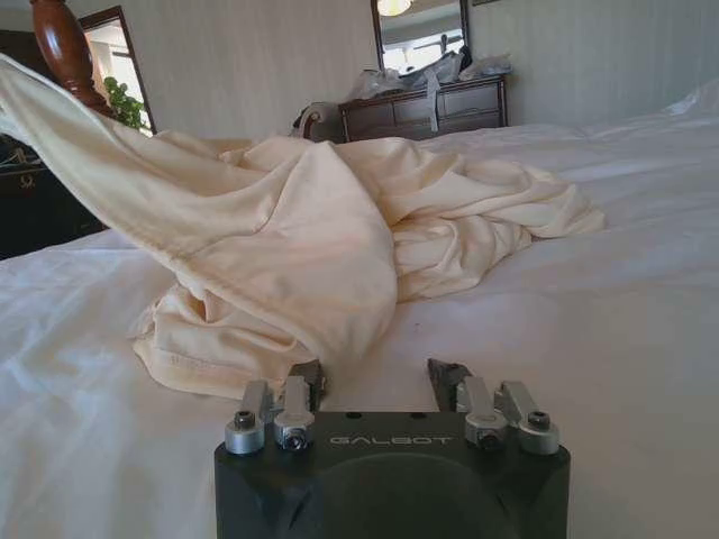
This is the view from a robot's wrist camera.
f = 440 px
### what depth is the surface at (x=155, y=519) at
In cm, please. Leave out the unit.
16.3

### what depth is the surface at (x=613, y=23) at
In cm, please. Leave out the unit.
295.4

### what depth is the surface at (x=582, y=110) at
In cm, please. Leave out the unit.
318.7

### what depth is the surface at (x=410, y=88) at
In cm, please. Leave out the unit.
310.4

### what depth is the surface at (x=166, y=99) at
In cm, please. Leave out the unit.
426.0

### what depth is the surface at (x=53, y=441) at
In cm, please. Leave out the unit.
21.2

